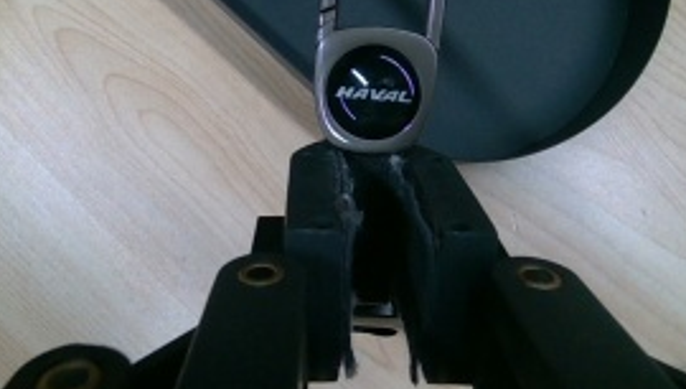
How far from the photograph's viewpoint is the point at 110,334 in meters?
0.234

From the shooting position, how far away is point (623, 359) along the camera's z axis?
60 millimetres

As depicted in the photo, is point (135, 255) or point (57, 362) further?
point (135, 255)

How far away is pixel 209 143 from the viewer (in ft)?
0.772

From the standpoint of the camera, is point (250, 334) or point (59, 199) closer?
point (250, 334)

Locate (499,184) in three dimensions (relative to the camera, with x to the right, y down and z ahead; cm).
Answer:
(6.7, -0.5, 24.1)

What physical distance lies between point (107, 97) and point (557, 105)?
194 mm

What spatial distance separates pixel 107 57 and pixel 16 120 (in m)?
0.048

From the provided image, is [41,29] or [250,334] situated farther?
[41,29]

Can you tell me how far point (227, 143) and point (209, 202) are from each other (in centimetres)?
2.6

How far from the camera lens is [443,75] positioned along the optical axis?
0.238 meters

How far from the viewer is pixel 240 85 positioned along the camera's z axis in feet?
0.773

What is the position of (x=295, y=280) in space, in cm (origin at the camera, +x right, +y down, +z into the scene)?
(-0.6, 1.1, 7.4)

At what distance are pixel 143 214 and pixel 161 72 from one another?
0.062 meters

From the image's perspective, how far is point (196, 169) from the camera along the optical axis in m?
0.235

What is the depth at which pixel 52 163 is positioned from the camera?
0.232 m

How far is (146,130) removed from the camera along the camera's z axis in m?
0.234

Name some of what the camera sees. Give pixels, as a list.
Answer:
- metal keychain [377, 67]
